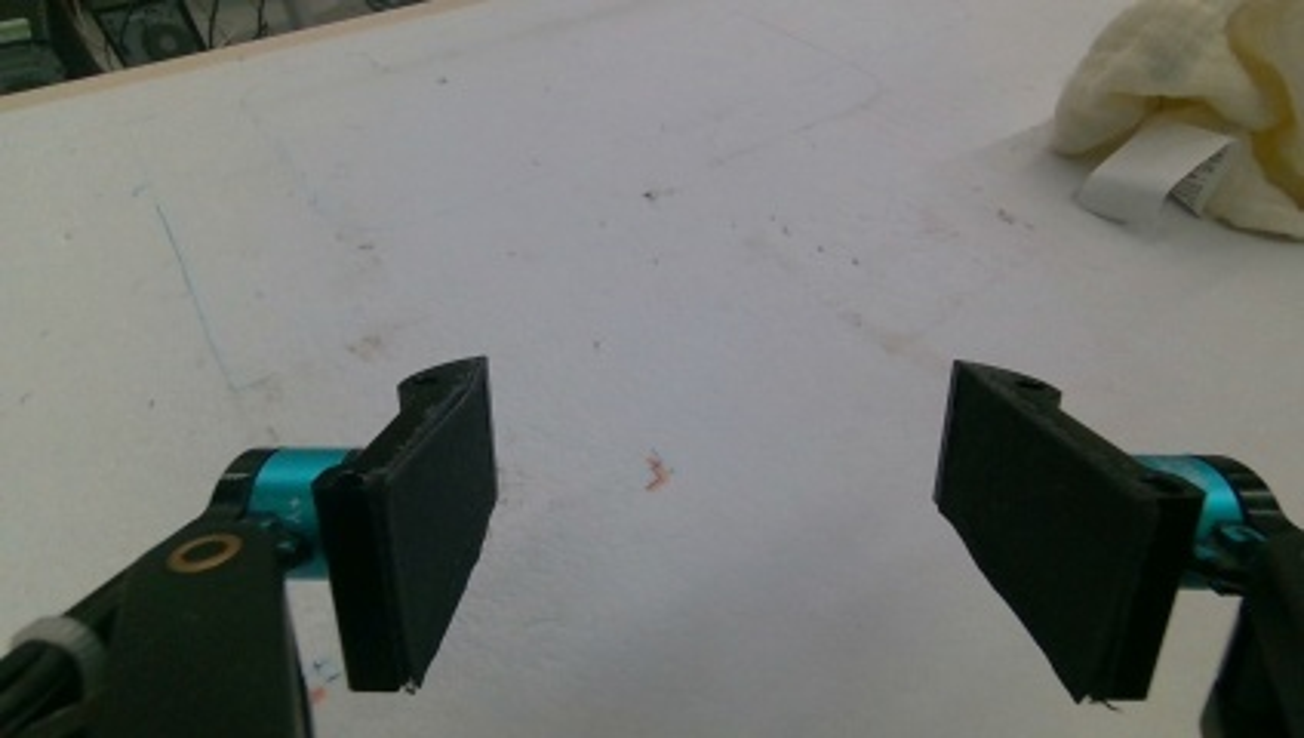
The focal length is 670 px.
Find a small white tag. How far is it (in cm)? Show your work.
Position in the image: (1170, 161)
Opposite edges: (1109, 158), (1208, 191)
Size in pixels = √((1208 − 1109)² + (191 − 158)²) = 104 px
Physical size ≈ 4.2 cm
Depth = focal length × physical size ÷ size in pixels = 670 × 4.2 ÷ 104 = 27.1 cm
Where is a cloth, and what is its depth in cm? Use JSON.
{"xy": [1191, 63], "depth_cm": 26.3}
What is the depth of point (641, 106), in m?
0.34
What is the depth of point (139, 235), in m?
0.26
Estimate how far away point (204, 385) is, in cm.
20.3
